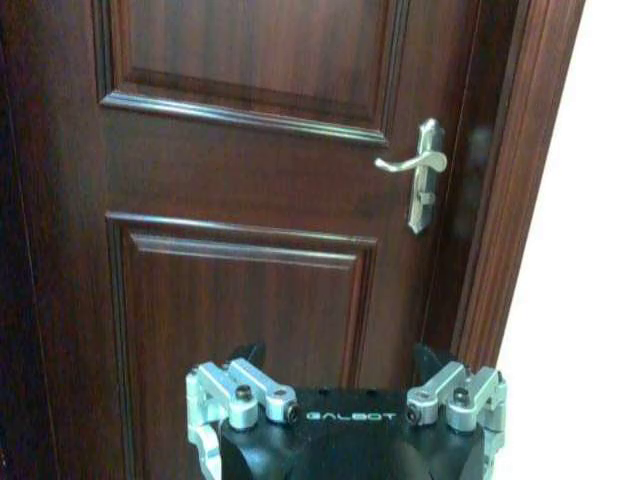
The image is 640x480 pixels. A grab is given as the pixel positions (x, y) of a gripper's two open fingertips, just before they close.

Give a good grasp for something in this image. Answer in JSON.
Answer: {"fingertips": [[403, 174], [404, 146]]}

